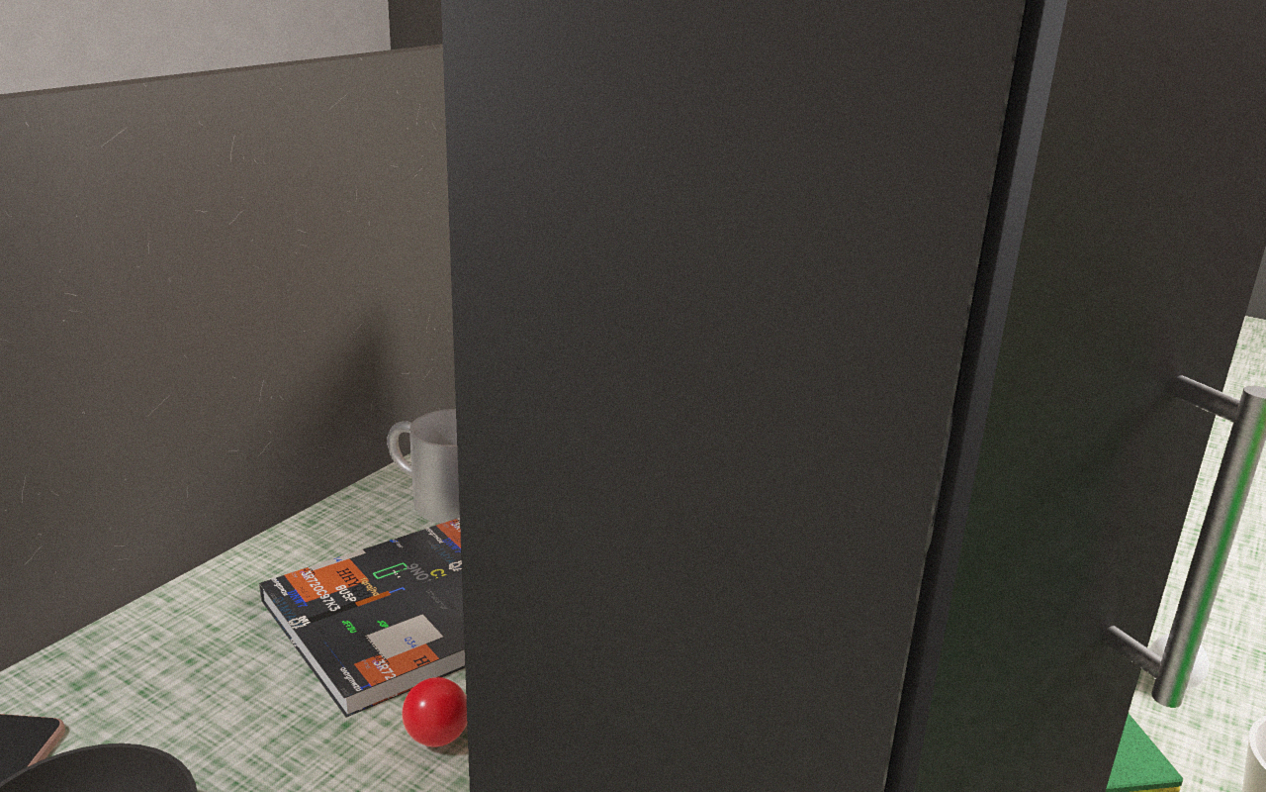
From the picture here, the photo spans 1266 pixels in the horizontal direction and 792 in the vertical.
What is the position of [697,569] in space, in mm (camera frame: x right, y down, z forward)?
(26, 69, 421)

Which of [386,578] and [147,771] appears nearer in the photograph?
[147,771]

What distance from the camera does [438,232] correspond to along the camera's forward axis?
1.115m

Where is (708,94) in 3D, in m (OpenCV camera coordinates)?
(0.025, -0.099, 0.348)

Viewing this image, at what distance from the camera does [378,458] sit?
1125mm

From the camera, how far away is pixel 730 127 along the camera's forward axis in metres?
0.349

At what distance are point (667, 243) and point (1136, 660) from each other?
249 millimetres

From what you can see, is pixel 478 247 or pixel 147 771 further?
pixel 147 771

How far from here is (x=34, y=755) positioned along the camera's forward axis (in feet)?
2.156

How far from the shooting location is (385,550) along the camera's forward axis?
86.1cm

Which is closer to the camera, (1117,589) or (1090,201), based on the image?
(1090,201)

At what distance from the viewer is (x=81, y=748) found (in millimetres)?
616

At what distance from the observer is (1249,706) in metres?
0.753

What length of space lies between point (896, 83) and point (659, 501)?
179mm

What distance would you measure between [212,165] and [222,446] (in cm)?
24.7

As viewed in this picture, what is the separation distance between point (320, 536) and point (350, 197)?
31.9 cm

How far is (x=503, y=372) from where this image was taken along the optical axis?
1.397 feet

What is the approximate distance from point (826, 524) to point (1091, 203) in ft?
0.463

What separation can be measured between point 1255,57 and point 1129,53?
60 millimetres

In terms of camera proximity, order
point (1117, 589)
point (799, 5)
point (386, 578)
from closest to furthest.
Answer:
point (799, 5), point (1117, 589), point (386, 578)

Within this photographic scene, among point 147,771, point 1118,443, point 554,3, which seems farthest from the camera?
point 147,771

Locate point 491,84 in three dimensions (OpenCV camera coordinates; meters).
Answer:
(-0.051, -0.111, 0.381)

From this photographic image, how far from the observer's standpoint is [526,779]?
0.510 m
